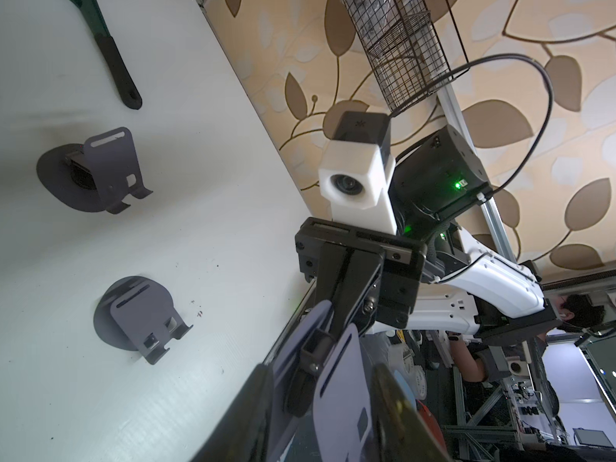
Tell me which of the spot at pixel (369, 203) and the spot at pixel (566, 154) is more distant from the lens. The spot at pixel (566, 154).
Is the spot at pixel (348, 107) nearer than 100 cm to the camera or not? Yes.
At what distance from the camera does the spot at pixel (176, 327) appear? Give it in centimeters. 35.5 cm.
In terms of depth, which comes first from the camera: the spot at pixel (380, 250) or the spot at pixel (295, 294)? The spot at pixel (380, 250).
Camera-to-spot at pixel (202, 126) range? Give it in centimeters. 52.3 cm.
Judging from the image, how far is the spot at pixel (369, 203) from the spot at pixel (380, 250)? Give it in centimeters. 4.5 cm.
